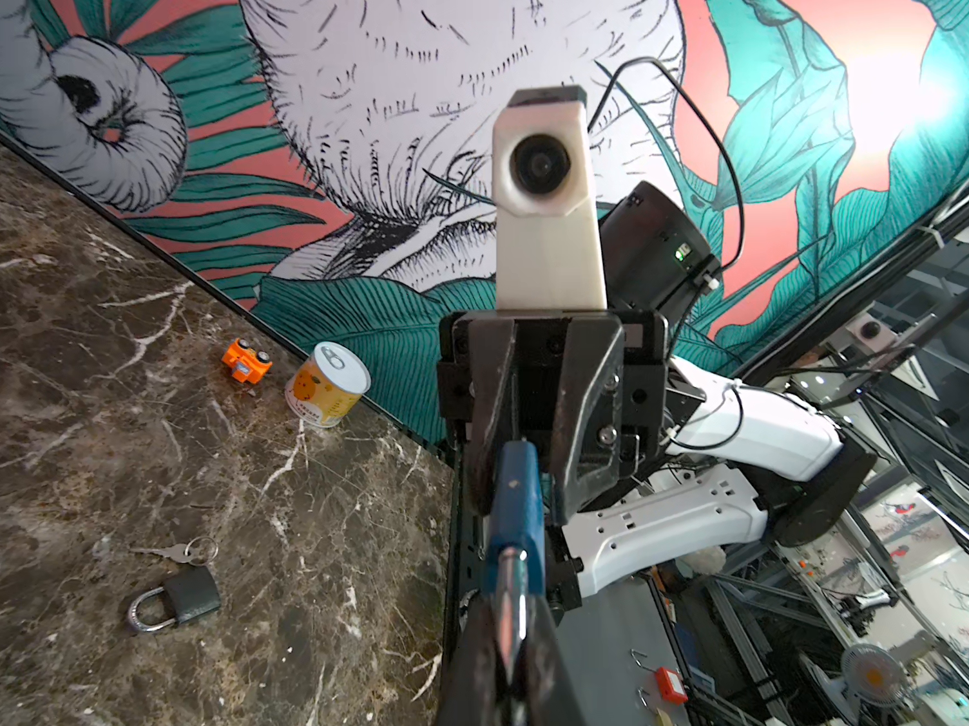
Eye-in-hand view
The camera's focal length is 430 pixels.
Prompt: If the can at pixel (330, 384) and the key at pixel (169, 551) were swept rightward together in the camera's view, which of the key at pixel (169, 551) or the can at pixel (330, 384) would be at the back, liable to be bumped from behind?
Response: The key

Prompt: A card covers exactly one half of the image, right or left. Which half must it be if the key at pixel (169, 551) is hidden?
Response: Left

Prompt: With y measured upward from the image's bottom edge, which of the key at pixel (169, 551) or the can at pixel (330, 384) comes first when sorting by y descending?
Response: The can

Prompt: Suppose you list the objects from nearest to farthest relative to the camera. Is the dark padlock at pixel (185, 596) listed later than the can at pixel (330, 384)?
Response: No

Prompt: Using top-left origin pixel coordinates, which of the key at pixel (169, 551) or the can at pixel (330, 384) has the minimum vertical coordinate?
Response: The can

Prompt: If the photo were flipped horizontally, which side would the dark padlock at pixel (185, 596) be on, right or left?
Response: Right

